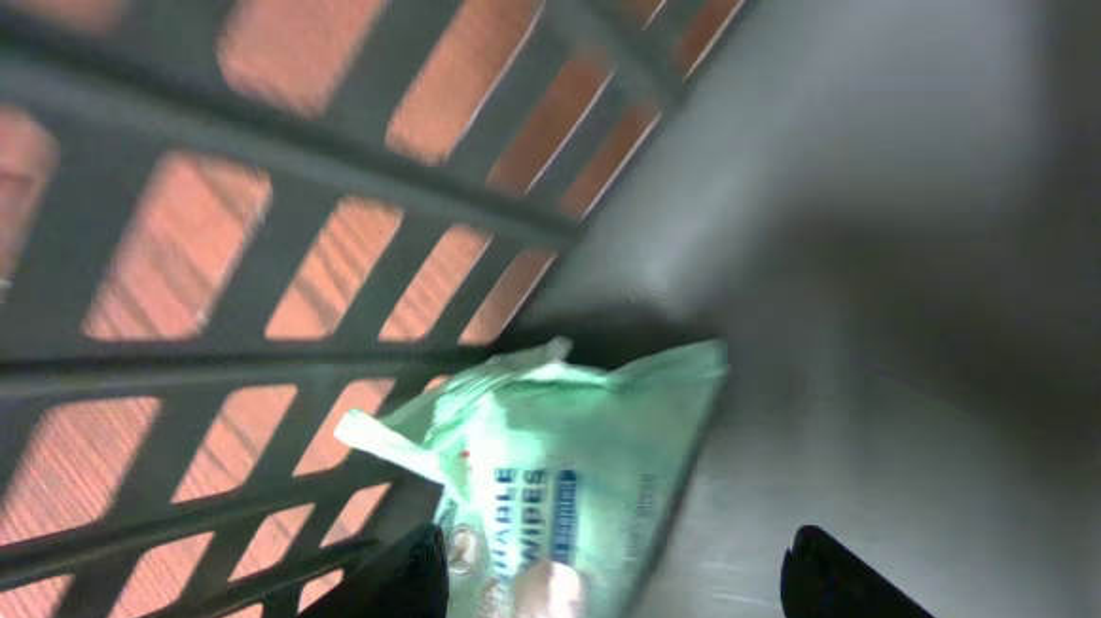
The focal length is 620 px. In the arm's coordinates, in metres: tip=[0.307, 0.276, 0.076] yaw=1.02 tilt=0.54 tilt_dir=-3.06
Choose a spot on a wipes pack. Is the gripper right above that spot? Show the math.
Wipes pack: at (550, 474)
Spot straight below the gripper: (668, 493)
Gap right in the image: about -0.019 m
Gap up in the image: about 0.007 m
Image right, in the arm's axes = (cos(yaw), sin(yaw)) = (cos(1.02), sin(1.02)) = (0.523, 0.852)
Image up, in the arm's axes = (-sin(yaw), cos(yaw)) = (-0.852, 0.523)
Move = gap right * image right + gap up * image up = -0.019 * (0.523, 0.852) + 0.007 * (-0.852, 0.523) = (-0.016, -0.013) m
Target = tip + move = (0.307, 0.276) + (-0.016, -0.013) = (0.291, 0.263) m
Distance to move = sqrt((-0.016)^2 + (-0.013)^2) = 0.021 m
Lined up (within 0.02 m)? 0.021 >= 0.02, so no
